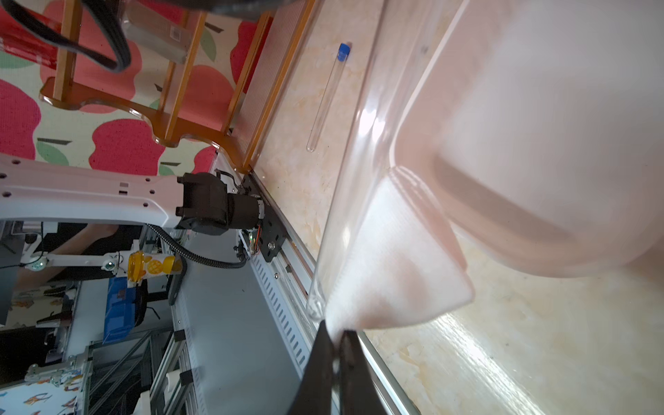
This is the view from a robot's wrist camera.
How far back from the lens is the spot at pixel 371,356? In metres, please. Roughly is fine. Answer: 0.27 metres
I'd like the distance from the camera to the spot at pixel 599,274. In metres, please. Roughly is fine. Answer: 0.16 metres
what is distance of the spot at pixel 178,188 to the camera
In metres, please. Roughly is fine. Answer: 0.34 metres
